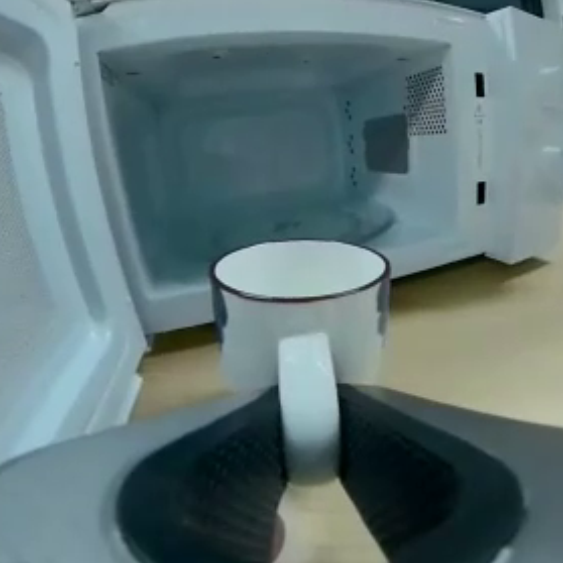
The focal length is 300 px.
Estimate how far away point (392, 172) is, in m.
0.37
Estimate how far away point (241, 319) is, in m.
0.11
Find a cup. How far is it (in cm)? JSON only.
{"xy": [299, 309], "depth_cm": 10.3}
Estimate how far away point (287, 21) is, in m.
0.19
